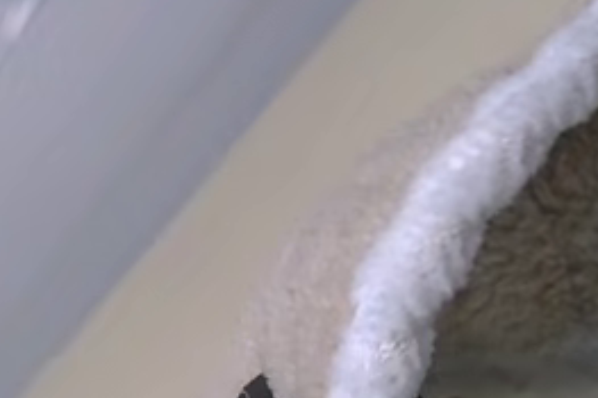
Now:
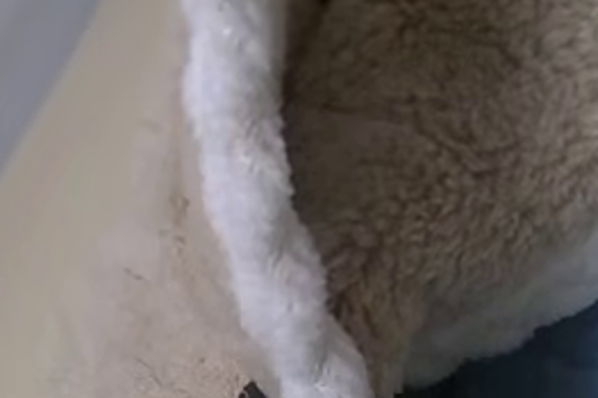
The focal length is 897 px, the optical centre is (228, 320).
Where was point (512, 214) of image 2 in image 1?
moved
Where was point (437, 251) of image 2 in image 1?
moved
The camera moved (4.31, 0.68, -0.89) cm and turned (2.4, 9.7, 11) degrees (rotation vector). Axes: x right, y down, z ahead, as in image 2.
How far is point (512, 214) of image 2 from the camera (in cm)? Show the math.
Match in image 1: it moved, so can't triangulate
Estimated depth: about 10.6 cm
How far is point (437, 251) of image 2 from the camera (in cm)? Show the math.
Match in image 1: it moved, so can't triangulate
Estimated depth: about 10.4 cm
